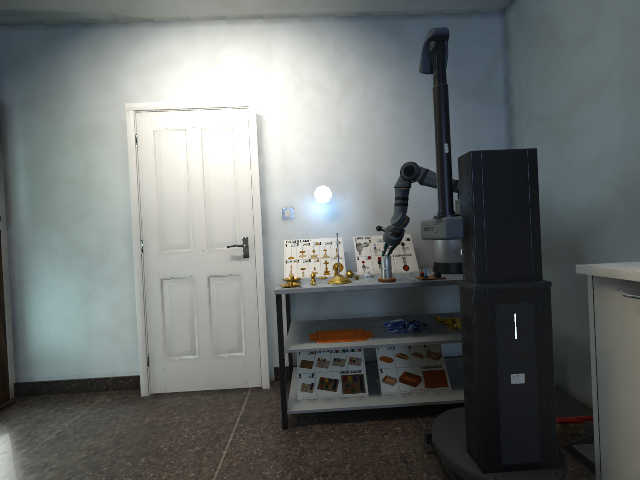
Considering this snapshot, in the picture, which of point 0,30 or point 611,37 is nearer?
point 611,37

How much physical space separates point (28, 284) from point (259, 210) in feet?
5.868

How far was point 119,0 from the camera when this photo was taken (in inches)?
77.94

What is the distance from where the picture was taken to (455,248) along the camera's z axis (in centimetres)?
186.1

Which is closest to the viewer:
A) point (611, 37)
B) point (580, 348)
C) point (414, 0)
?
point (611, 37)

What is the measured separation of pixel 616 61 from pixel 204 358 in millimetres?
2936

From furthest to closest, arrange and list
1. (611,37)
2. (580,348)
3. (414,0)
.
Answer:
(414,0)
(580,348)
(611,37)

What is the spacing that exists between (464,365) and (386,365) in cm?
84.8

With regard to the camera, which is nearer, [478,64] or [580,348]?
[580,348]

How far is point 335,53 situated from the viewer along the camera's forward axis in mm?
2219

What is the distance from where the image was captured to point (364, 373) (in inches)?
71.37

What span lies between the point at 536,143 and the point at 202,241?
2394mm

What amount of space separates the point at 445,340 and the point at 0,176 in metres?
3.212

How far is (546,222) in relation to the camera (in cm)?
195.3

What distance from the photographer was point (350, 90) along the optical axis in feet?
7.297

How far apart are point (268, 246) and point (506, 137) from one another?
199.1 centimetres

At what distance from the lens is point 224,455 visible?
1.461 m

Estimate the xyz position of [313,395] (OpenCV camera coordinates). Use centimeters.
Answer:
(-3.8, 92.1, 175.4)

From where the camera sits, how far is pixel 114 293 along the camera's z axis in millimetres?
2184

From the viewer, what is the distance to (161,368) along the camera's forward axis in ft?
6.863

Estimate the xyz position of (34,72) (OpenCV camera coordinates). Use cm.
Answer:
(-208.1, -122.1, 215.8)

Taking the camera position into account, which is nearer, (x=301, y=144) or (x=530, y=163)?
(x=530, y=163)

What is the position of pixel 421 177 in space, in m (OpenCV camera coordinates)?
(0.474, -0.292, 1.382)
